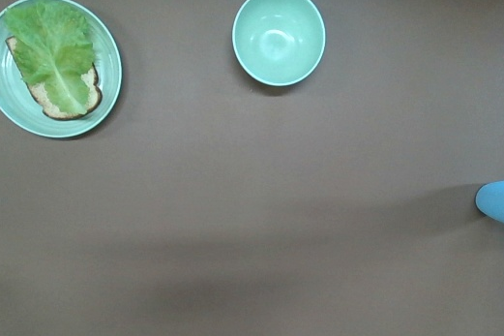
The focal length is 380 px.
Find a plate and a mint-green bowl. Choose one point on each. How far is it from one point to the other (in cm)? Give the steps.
Plate: pixel (9, 91), depth: about 55.9 cm
Mint-green bowl: pixel (280, 31), depth: about 57.0 cm
Difference in the image plane: about 41.9 cm
Depth difference = 57.0 - 55.9 = 1.1 cm
Distance = sqrt(difference in the image plane^2 + depth difference^2) = sqrt(41.9^2 + 1.1^2) = 41.9 cm
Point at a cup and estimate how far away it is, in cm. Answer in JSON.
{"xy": [501, 198], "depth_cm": 58.5}
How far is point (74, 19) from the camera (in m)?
0.54
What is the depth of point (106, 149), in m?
0.60
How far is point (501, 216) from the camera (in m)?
0.59
